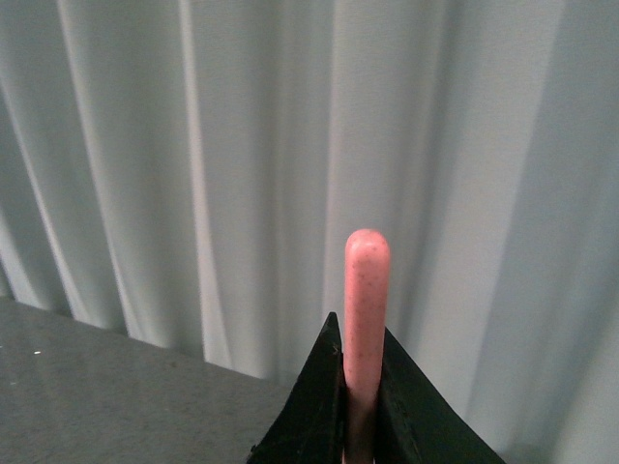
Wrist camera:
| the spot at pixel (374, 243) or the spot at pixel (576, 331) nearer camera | The spot at pixel (374, 243) |
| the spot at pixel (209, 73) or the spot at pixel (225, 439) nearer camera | The spot at pixel (209, 73) |
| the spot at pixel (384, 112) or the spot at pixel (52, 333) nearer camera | The spot at pixel (384, 112) |
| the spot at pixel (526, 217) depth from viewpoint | 353 mm |
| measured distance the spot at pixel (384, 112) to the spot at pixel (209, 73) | 187 mm |
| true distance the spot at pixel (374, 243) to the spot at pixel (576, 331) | 468 mm |
